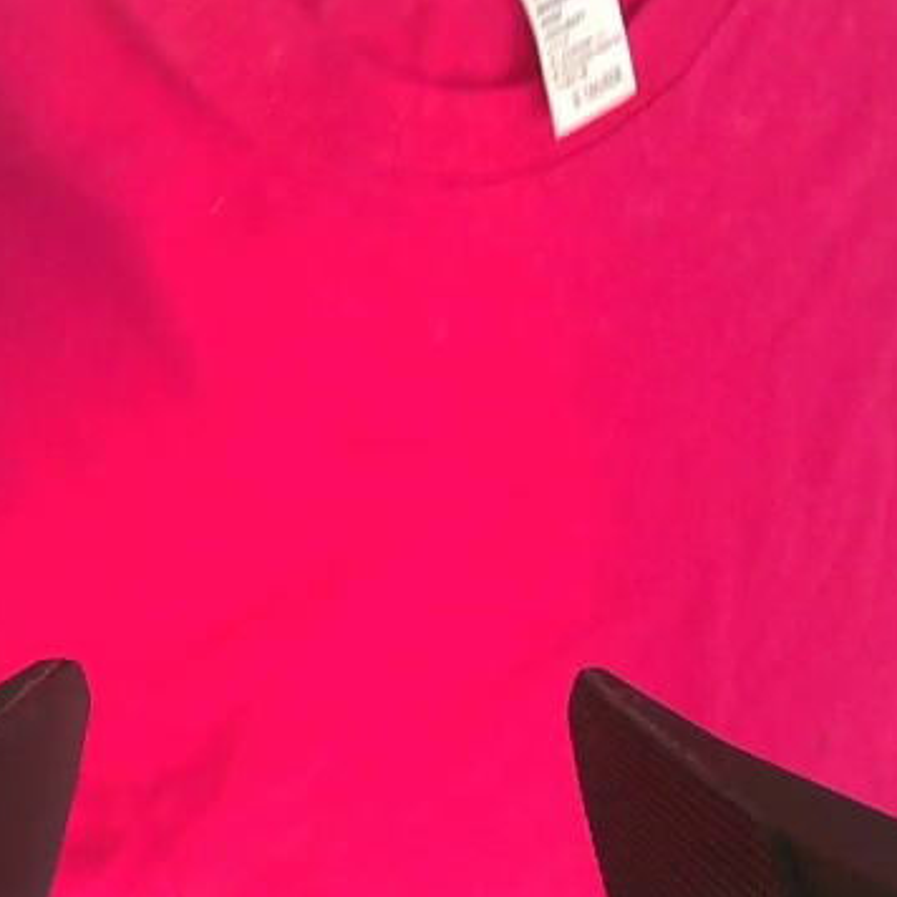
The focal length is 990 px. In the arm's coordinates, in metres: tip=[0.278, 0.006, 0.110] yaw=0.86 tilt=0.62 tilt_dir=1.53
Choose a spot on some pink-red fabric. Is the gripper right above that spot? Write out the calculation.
Pink-red fabric: pixel (192, 338)
Spot straight below the gripper: (112, 462)
Error right in the image ≈ 0.021 m
Error up in the image ≈ 0.026 m
Image right, in the arm's axes = (cos(yaw), sin(yaw)) = (cos(0.86), sin(0.86)) = (0.652, 0.758)
Image up, in the arm's axes = (-sin(yaw), cos(yaw)) = (-0.758, 0.652)
Move = error right × image right + error up × image up = 0.021 × (0.652, 0.758) + 0.026 × (-0.758, 0.652) = (-0.006, 0.033) m
Goal = tip + move = (0.278, 0.006) + (-0.006, 0.033) = (0.272, 0.039) m
Length of the move = √((-0.006)² + 0.033²) = 0.034 m
Lined up (within 0.02 m)? 0.034 ≥ 0.02, so no
